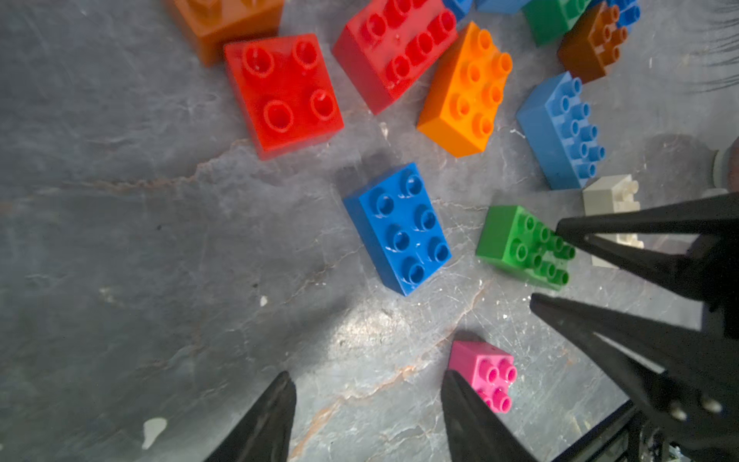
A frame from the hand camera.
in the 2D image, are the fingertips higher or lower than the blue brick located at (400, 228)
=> In the 2D image, the fingertips appear lower than the blue brick located at (400, 228).
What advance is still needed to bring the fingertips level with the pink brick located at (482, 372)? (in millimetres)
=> 30 millimeters forward.
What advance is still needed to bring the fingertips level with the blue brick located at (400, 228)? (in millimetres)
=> 36 millimeters forward.
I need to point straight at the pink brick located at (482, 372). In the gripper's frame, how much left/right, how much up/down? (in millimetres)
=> You'd move 63 millimeters to the right and 37 millimeters down.
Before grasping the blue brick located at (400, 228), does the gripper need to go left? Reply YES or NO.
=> NO
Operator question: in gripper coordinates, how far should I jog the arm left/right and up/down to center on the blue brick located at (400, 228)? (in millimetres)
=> In the gripper's frame, pointing the fingers straight at the blue brick located at (400, 228) calls for a shift of 14 millimeters to the right and 41 millimeters up.
